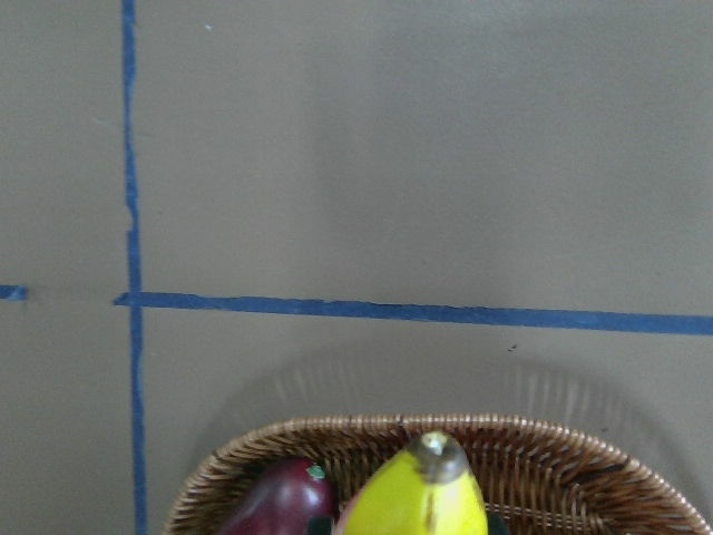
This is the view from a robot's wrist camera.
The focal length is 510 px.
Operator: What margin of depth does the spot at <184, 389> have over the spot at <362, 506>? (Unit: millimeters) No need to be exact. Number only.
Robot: 139
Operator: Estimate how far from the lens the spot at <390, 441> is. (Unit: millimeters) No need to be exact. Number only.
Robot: 289
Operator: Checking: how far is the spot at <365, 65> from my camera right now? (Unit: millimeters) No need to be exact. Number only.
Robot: 309
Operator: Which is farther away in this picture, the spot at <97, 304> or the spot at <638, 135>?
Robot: spot at <97, 304>
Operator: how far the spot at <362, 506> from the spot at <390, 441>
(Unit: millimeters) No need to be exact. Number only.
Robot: 78
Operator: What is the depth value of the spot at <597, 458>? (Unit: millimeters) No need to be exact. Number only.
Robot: 259
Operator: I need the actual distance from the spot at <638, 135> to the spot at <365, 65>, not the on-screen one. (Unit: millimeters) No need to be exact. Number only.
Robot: 158
